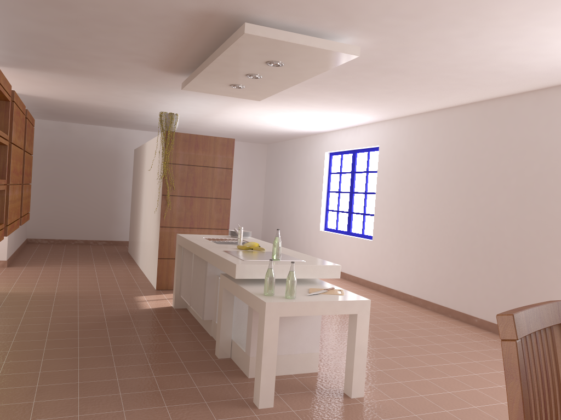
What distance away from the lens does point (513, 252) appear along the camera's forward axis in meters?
4.94

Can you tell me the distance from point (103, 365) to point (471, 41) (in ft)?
11.5

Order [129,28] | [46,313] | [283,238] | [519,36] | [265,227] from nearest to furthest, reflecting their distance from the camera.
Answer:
[519,36], [129,28], [46,313], [283,238], [265,227]

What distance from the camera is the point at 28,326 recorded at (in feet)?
13.9

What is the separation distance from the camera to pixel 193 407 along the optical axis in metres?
2.88

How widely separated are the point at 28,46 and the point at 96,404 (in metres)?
3.32

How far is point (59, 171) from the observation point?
9892mm

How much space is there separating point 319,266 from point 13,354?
232cm

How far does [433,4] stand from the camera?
9.60 ft

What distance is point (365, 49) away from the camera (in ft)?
12.7

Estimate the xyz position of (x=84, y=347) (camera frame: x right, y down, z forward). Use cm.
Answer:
(-153, 108, 379)

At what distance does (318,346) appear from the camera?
359 centimetres

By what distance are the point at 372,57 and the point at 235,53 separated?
1.18 m

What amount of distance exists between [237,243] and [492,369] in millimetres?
2563

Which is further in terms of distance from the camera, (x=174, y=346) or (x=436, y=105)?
(x=436, y=105)

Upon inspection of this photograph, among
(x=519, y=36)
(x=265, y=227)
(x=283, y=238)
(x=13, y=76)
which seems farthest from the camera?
(x=265, y=227)

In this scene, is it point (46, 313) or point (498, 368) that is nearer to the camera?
point (498, 368)

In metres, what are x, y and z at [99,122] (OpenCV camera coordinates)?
(-3.55, -1.72, 9.53)

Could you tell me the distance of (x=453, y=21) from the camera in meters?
3.16

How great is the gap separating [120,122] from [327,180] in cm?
411

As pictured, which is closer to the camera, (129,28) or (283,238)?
(129,28)

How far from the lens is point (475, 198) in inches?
215

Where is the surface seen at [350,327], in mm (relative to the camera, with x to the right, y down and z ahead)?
(465, 780, 3210)
